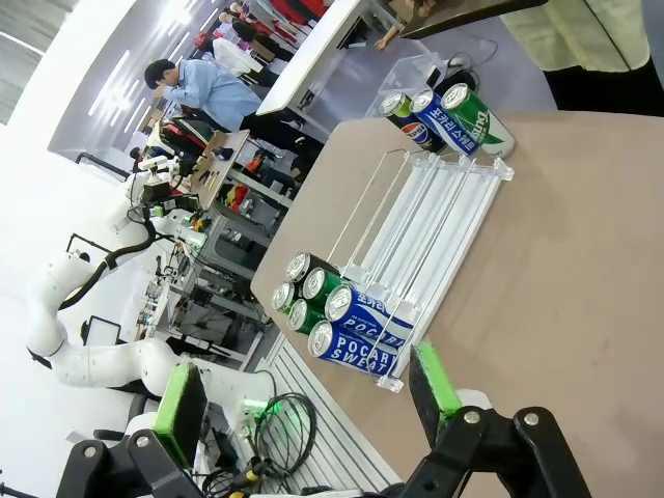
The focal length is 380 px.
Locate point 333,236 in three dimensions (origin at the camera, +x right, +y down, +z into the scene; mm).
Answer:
(4, -49, 869)

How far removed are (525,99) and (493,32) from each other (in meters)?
0.838

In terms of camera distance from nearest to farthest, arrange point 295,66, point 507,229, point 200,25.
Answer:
point 507,229
point 295,66
point 200,25

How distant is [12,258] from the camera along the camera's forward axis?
280.7 centimetres

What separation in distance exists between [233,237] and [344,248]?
2549mm

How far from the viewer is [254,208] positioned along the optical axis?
426.3cm

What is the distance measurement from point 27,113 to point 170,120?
1793mm

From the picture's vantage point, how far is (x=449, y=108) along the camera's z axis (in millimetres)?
500

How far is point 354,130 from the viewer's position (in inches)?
40.55

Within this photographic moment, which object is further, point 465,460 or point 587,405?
point 587,405

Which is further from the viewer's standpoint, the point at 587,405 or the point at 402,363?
the point at 402,363

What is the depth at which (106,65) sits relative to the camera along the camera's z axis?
12.121 feet

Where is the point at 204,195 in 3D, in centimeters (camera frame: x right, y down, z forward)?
(-90.0, -43.7, 254.7)

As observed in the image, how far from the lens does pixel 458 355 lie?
0.480 meters

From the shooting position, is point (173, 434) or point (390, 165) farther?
point (390, 165)

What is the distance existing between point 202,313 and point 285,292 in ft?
10.035

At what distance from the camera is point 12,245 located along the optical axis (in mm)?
2826

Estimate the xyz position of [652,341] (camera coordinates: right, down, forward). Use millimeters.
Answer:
(331, 88, 280)

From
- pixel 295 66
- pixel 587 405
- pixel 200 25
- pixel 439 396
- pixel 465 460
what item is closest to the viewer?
pixel 465 460

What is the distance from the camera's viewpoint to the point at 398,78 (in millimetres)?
2780

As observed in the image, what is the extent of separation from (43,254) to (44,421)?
65.82 inches

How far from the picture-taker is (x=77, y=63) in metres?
3.197

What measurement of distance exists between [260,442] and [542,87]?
6.657ft
